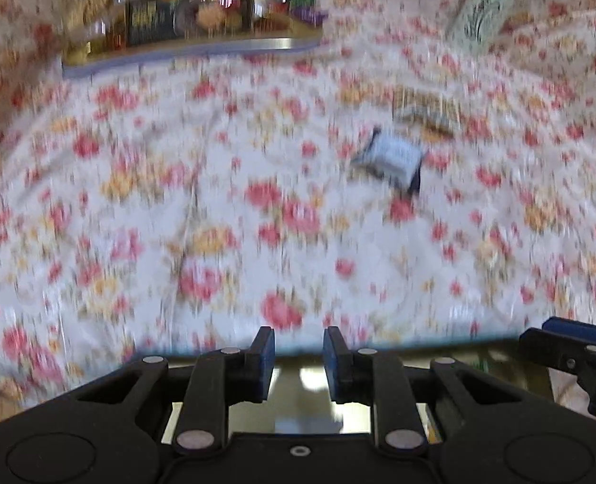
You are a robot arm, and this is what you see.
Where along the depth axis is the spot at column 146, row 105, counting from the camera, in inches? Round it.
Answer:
Roughly 12 inches.
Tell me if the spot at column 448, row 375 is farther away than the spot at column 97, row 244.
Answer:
No.
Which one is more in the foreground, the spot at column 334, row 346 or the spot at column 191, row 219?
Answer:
The spot at column 334, row 346.
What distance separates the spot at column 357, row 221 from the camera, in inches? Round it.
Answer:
Roughly 10 inches.
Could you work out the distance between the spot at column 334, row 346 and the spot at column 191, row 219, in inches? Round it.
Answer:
Roughly 7 inches.
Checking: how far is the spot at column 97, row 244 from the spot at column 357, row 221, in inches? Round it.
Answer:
Roughly 8 inches.
